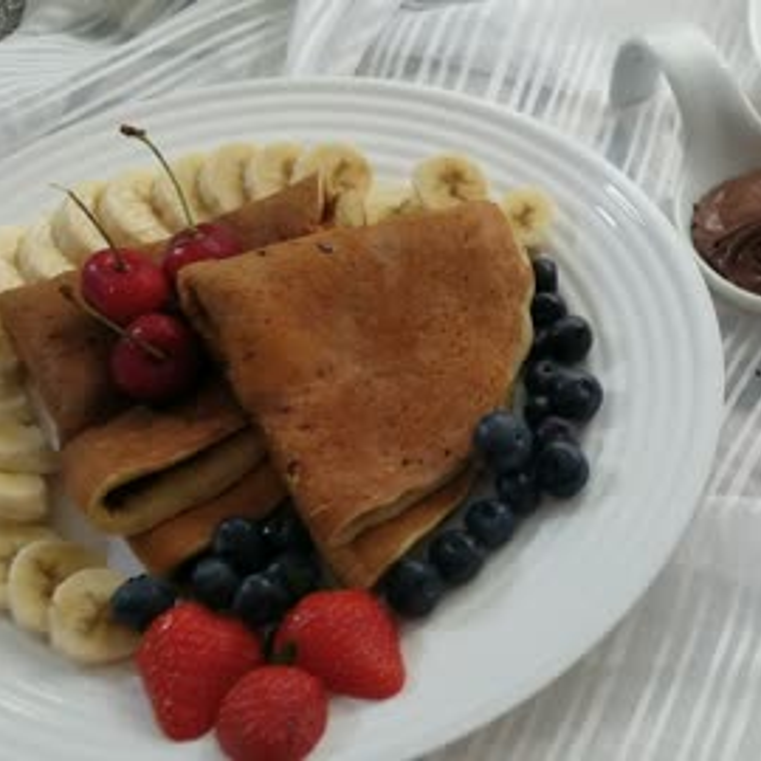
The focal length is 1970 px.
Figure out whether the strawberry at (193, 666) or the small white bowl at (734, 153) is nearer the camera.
the strawberry
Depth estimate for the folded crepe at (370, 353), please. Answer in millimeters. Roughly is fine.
628 mm
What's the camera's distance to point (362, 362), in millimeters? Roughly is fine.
626 mm
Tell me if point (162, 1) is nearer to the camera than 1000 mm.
yes
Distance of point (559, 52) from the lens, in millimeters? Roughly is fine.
793 mm
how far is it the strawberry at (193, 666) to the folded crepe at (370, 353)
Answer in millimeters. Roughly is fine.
120 mm
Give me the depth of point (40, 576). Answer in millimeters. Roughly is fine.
594 mm
